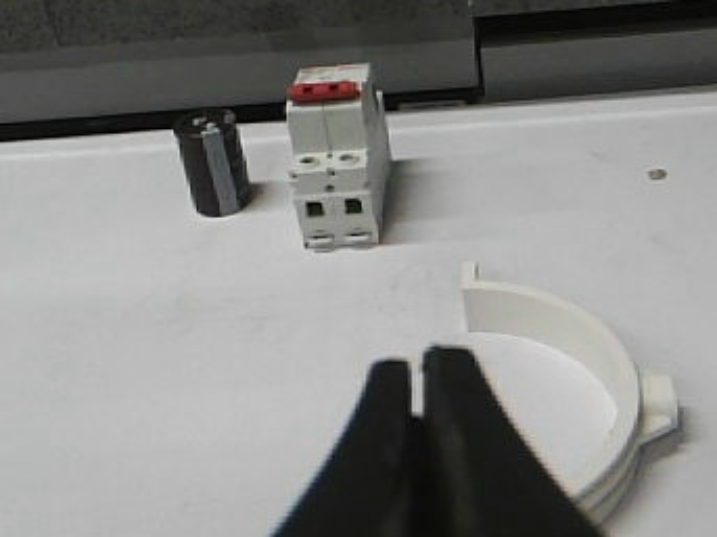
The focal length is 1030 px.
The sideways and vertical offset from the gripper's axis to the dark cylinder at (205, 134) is 10.3 cm left and 9.1 cm down.
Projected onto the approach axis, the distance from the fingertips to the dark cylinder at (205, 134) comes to 36.0 cm.
